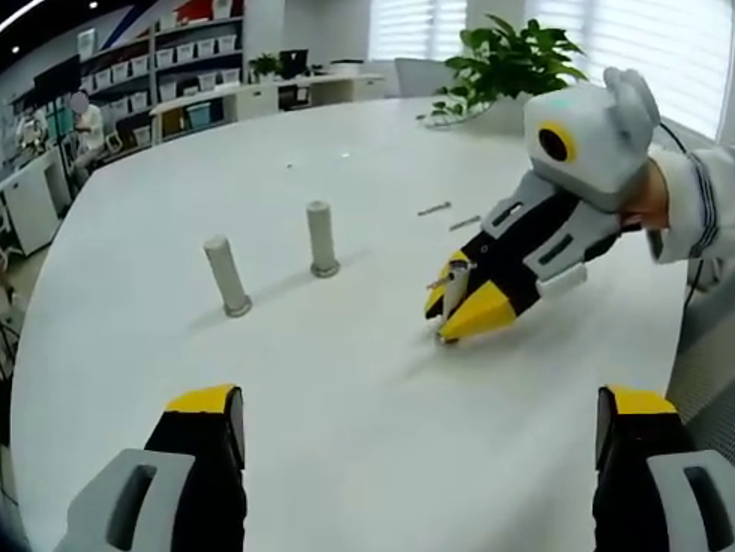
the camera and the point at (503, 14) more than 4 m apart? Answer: No
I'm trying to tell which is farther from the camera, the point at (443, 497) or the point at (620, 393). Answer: The point at (443, 497)
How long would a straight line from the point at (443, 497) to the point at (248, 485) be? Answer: 0.107 m
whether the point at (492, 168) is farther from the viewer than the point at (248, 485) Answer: Yes
